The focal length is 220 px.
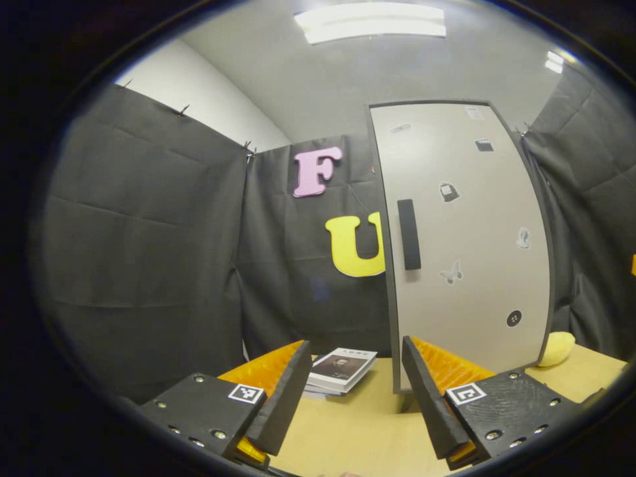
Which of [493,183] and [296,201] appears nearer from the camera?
[493,183]

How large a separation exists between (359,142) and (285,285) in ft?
3.429

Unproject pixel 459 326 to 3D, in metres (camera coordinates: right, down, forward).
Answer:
(0.271, 0.203, 0.316)

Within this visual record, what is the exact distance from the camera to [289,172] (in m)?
1.236

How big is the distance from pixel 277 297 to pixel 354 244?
51.3 centimetres

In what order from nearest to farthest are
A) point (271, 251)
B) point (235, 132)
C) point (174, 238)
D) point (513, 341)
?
point (513, 341), point (174, 238), point (271, 251), point (235, 132)

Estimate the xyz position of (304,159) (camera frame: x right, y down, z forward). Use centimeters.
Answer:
(-10.0, -55.4, 123.4)

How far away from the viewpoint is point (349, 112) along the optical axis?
226.7 centimetres

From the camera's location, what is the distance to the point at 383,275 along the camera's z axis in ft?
3.009

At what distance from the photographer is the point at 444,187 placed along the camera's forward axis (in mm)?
372

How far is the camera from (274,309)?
1.069m

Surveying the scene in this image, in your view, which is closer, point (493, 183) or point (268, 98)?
point (493, 183)

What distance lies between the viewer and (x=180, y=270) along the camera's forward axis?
0.824 metres

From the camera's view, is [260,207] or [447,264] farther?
[260,207]

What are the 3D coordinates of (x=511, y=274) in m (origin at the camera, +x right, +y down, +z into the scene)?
(0.387, 0.085, 0.290)

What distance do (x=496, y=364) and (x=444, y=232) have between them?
371 mm

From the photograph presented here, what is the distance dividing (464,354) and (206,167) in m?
1.409

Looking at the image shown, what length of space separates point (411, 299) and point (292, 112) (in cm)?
283.2

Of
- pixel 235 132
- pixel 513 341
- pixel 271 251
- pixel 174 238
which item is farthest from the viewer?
pixel 235 132

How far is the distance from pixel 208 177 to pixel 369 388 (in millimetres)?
1345

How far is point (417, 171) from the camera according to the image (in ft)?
1.324

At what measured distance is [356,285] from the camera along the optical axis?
0.955 meters

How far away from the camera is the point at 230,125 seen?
5.633 feet
